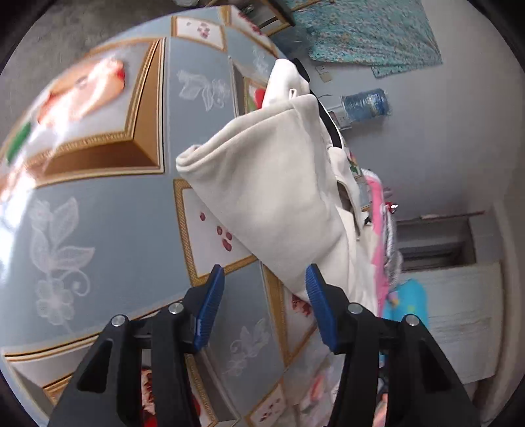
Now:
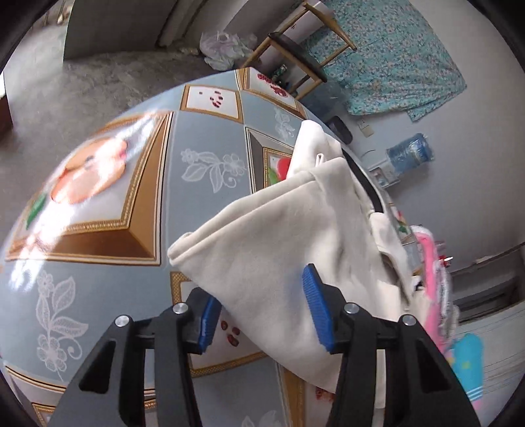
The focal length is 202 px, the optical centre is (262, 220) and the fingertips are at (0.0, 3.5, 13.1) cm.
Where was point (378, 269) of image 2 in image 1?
[338, 195]
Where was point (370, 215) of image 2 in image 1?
[329, 148]
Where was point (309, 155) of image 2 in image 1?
[284, 88]
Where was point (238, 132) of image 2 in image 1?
[223, 61]
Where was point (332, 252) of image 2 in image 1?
[309, 170]
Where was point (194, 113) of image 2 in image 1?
[185, 40]
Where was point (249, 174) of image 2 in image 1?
[232, 98]
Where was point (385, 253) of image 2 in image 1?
[342, 183]
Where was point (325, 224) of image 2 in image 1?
[303, 146]
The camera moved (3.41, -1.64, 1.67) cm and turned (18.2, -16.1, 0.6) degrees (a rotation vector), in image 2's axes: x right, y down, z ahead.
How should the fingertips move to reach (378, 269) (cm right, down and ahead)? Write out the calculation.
Match in image 1: (338, 195)
Lens distortion: too large to triangulate
Depth by eye ≈ 21.3 cm
Right of the camera ≈ 14.2 cm
Down from the camera ≈ 5.9 cm
Offset = (right, down, depth) − fingertips = (14.2, 5.9, 21.3) − (0.0, 3.5, 13.1) = (14.2, 2.4, 8.2) cm
Would the fingertips close on that exact spot? no
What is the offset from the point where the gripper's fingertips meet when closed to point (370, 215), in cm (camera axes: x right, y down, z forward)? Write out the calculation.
Match in image 1: (329, 148)
Lens distortion: too large to triangulate
Depth by eye ≈ 24.6 cm
Right of the camera ≈ 14.6 cm
Down from the camera ≈ -0.7 cm
Offset = (right, down, depth) − fingertips = (14.6, -0.7, 24.6) − (0.0, 3.5, 13.1) = (14.6, -4.2, 11.5) cm
Would the fingertips close on that exact spot? no
